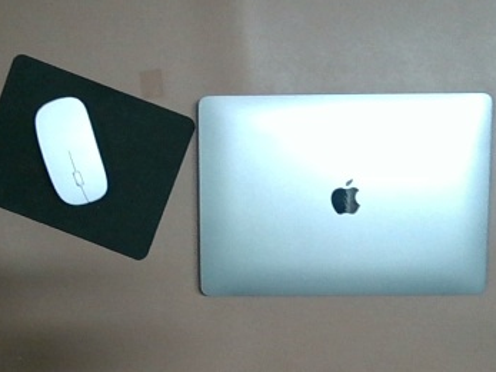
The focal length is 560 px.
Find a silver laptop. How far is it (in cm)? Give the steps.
Position in the image: (336, 195)
Opposite edges: (200, 196), (488, 193)
Apparent span = √((488 - 200)² + (196 - 193)²) = 288 px
Real span ≈ 30.1 cm
Distance from the camera = focal length · real span / apparent span = 560 · 30.1 / 288 = 58.5 cm
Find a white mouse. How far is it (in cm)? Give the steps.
Position in the image: (66, 138)
Opposite edges: (54, 99), (85, 203)
Apparent span = √((85 - 54)² + (203 - 99)²) = 109 px
Real span ≈ 11.2 cm
Distance from the camera = focal length · real span / apparent span = 560 · 11.2 / 109 = 57.5 cm
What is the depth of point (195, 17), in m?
0.576
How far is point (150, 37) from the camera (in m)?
0.580
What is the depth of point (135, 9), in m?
0.578
